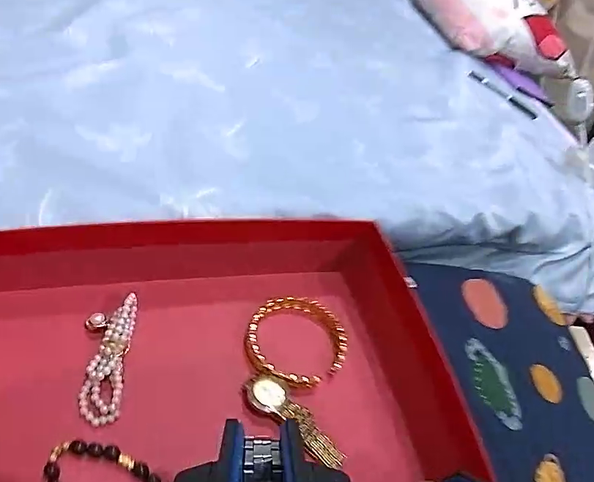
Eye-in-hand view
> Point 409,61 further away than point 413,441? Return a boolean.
true
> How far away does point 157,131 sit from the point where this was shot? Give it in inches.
approx. 11.4 inches
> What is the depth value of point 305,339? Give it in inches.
approx. 10.2 inches
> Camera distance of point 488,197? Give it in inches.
approx. 15.7 inches
